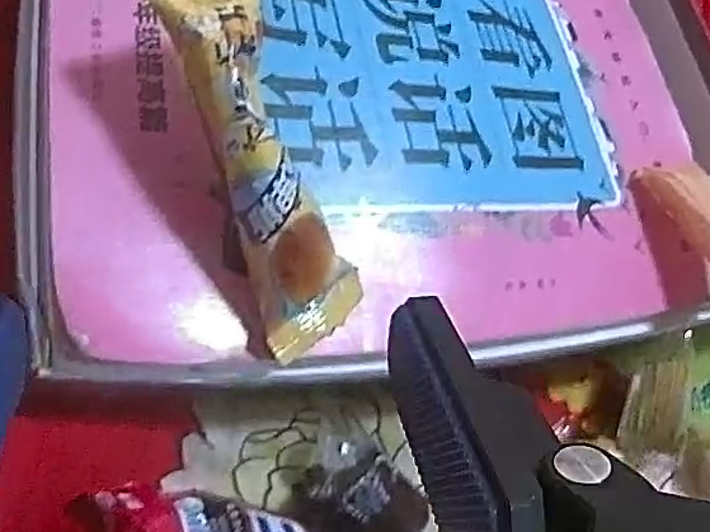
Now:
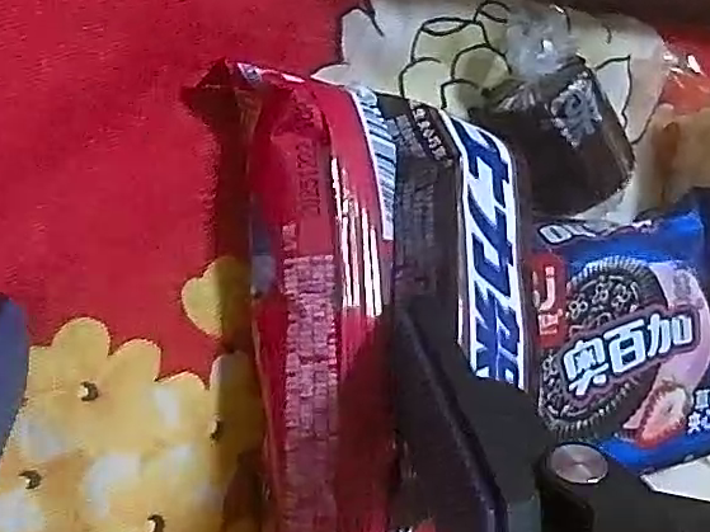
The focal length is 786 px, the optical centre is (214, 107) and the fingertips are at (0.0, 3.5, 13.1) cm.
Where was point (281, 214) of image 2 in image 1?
out of view
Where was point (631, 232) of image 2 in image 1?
out of view
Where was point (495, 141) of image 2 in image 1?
[295, 528]
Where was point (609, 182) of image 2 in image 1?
out of view
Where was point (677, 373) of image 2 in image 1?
out of view
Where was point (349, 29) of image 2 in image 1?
[188, 446]
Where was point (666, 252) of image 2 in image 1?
out of view
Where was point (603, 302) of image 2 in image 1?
out of view
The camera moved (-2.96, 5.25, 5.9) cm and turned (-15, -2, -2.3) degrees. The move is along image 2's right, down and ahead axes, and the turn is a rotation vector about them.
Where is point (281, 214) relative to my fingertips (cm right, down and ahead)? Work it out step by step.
Match in image 1: out of view, so can't triangulate
Estimated depth ≈ 12.5 cm
Right of the camera = (x - centre x) · depth / focal length = (281 - 214) · 12.5 / 786 = 1.1 cm
Down from the camera = (y - centre y) · depth / focal length = (214 - 107) · 12.5 / 786 = 1.7 cm
From the fingertips = (right, down, depth) - fingertips = (1.1, 1.7, 12.5) - (0.0, 3.5, 13.1) = (1.1, -1.8, -0.6) cm
Between the fingers? no
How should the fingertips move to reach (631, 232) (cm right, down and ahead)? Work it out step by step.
Match in image 1: out of view, so can't triangulate
Estimated depth ≈ 14.7 cm
Right of the camera ≈ 8.8 cm
Down from the camera ≈ 2.6 cm
From the fingertips = (right, down, depth) - fingertips = (8.8, 2.6, 14.7) - (0.0, 3.5, 13.1) = (8.8, -0.9, 1.6) cm
Between the fingers? no
